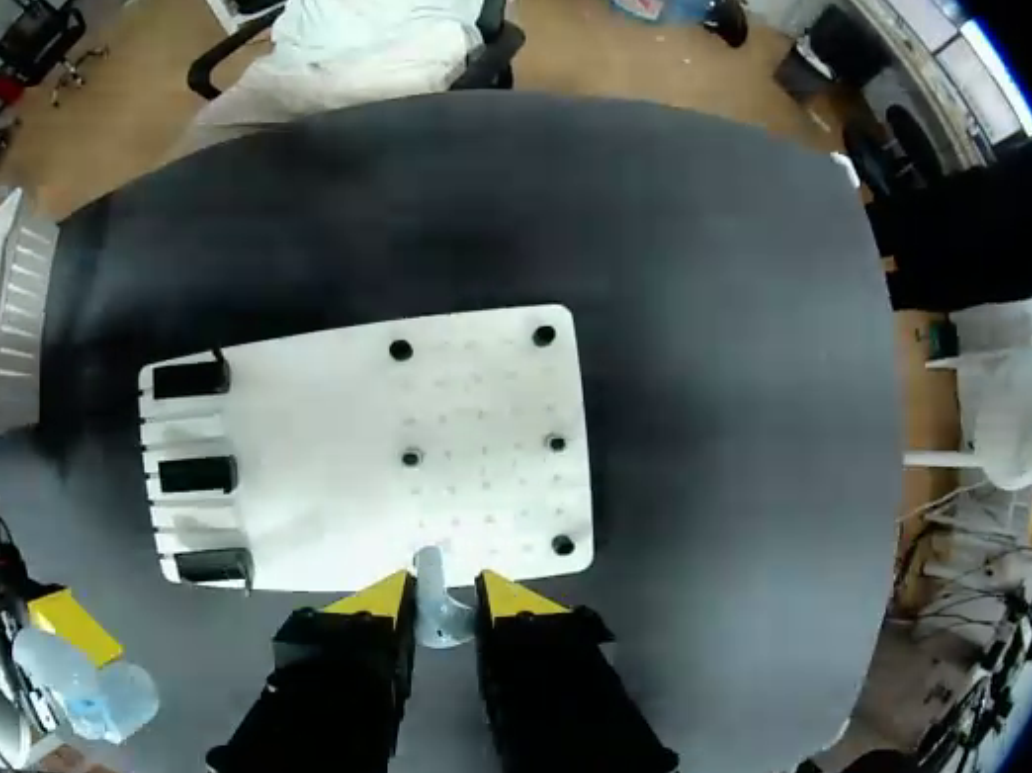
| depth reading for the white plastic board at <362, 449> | 9in |
